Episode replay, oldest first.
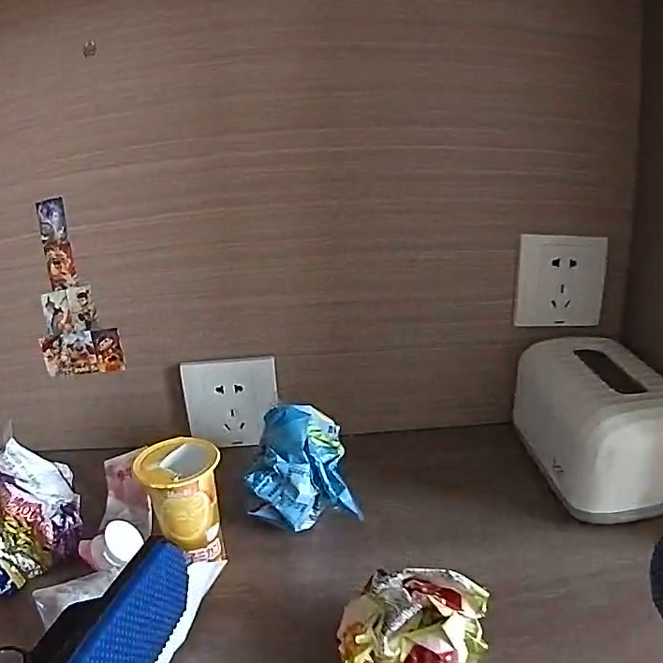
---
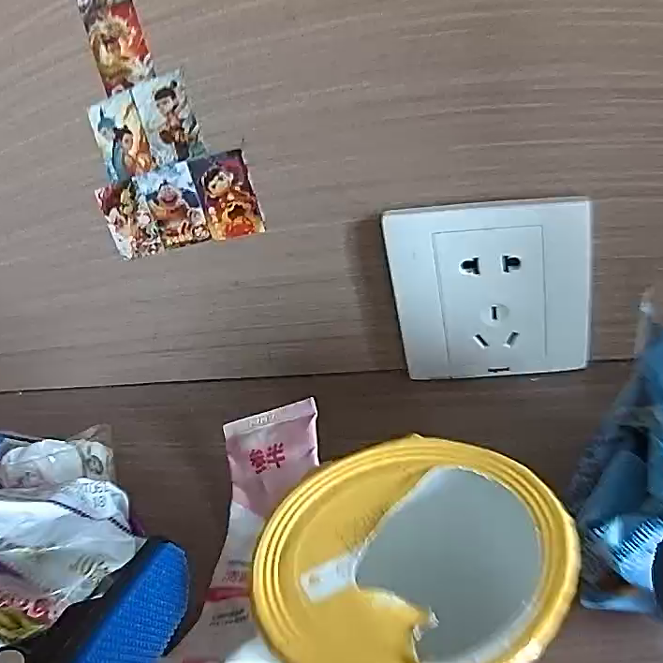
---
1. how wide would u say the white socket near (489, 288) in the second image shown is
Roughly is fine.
9 centimetres
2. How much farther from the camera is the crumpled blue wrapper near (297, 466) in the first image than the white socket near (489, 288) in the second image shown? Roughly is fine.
14 centimetres
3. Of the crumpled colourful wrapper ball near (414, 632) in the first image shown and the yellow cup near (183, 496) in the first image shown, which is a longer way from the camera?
the yellow cup
